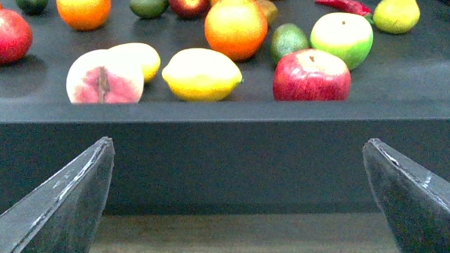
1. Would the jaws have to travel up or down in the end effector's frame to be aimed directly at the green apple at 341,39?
Down.
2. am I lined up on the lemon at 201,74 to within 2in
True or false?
False.
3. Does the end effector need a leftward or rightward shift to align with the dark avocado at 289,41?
Right.
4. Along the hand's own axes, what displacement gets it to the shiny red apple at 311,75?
9.0cm right / 7.7cm down / 18.8cm forward.
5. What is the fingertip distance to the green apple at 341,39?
35.7cm.
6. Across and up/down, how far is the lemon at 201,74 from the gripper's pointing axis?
1.9cm left / 8.9cm down.
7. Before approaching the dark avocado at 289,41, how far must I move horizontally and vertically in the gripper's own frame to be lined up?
10.0cm right / 9.7cm down.
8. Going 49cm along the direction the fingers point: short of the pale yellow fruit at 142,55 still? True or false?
False.
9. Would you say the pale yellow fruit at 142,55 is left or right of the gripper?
Left.
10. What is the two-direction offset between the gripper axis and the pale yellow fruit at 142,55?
9.6cm left / 9.6cm down.
